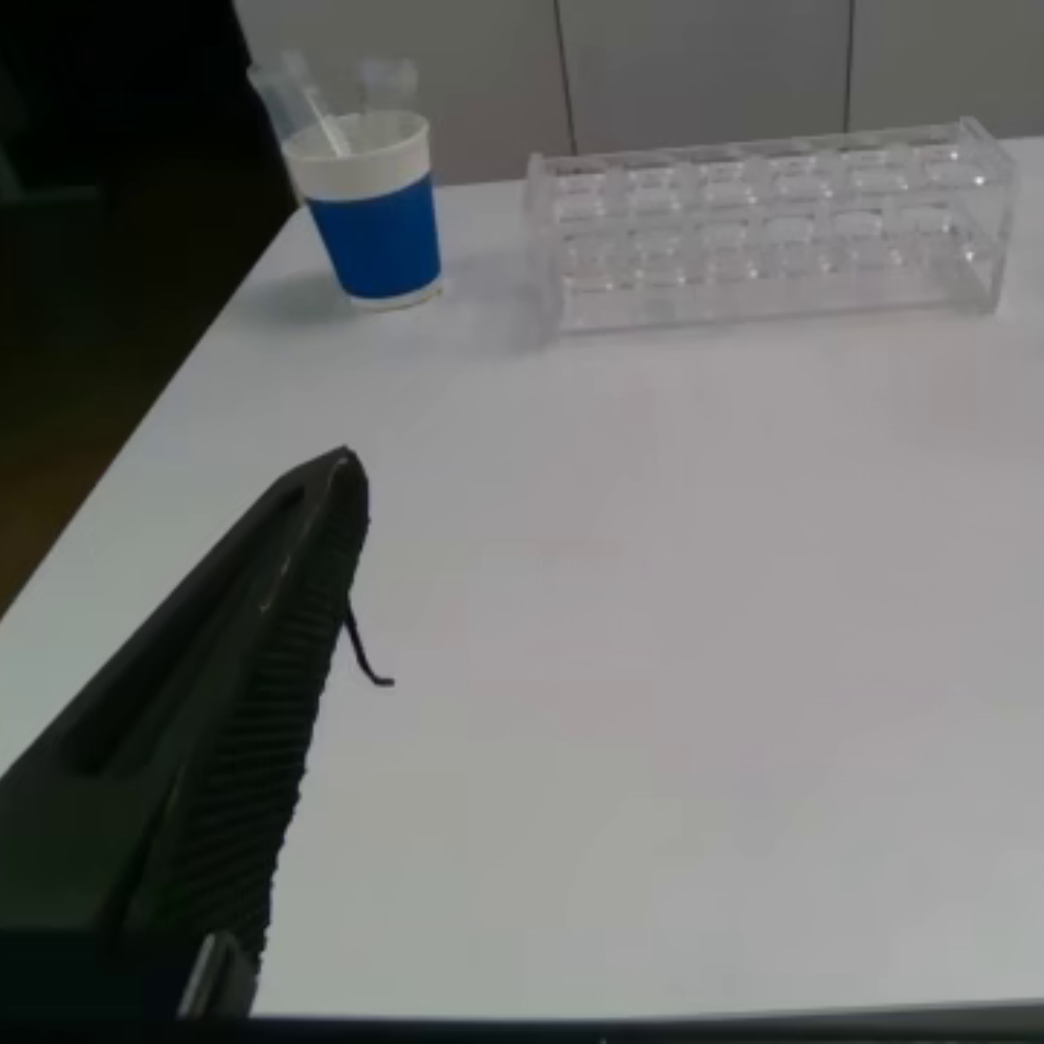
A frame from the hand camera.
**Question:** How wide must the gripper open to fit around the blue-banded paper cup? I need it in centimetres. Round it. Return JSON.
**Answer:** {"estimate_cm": 6}

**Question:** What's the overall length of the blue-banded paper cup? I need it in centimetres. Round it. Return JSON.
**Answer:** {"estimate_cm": 11}

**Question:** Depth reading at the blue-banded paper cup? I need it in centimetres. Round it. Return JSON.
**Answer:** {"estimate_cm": 49}

